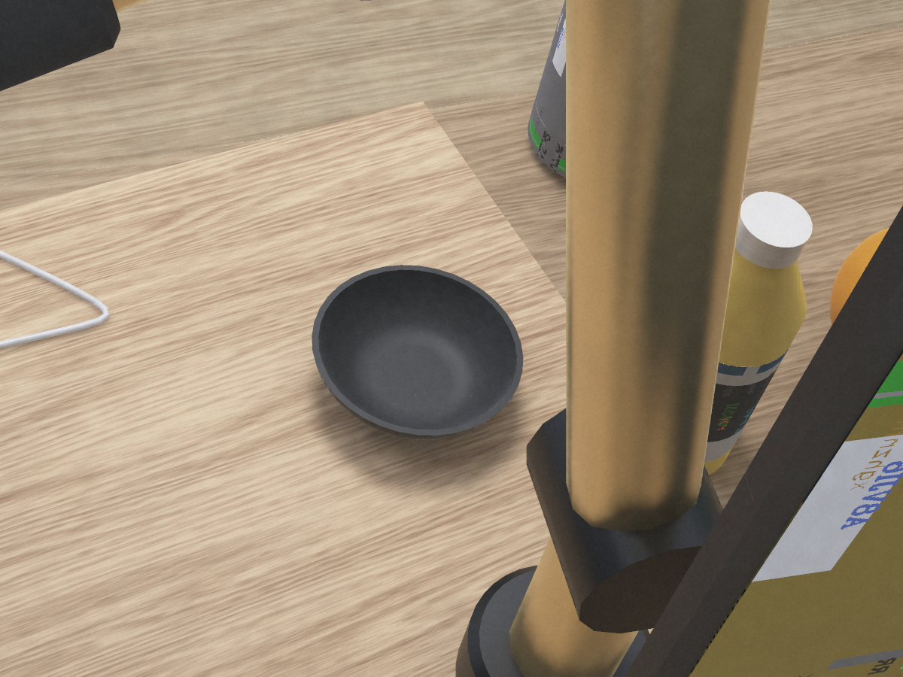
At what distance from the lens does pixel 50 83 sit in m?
1.734

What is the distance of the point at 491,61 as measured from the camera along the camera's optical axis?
1.886 m

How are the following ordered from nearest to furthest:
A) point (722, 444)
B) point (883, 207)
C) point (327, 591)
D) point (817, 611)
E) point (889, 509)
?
point (889, 509), point (817, 611), point (327, 591), point (722, 444), point (883, 207)

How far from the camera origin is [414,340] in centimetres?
74.1

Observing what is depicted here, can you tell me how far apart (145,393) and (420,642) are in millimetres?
169

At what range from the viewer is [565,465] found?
1.737 feet

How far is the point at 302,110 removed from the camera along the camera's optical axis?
5.833 feet

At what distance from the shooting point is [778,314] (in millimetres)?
640

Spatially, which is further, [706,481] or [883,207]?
[883,207]

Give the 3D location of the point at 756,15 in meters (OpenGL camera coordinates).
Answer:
(0.065, 0.069, -0.331)

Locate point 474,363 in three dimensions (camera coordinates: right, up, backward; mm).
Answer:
(11, -12, -735)

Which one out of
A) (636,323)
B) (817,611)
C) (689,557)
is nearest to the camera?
(817,611)

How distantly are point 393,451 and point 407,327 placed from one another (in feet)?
0.224

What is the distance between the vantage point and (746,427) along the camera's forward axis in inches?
29.51

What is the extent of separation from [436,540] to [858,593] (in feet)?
1.155

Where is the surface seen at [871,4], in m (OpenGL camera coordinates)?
(0.562, 0.446, -2.090)

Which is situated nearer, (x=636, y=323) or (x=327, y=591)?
(x=636, y=323)

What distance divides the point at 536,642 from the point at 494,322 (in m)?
0.189

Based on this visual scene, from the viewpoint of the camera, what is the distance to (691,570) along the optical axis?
12.97 inches

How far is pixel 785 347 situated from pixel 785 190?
0.221 meters

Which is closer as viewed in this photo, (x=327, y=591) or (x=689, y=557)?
(x=689, y=557)

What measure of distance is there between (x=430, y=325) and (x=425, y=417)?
52mm

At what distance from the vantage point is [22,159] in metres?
1.659
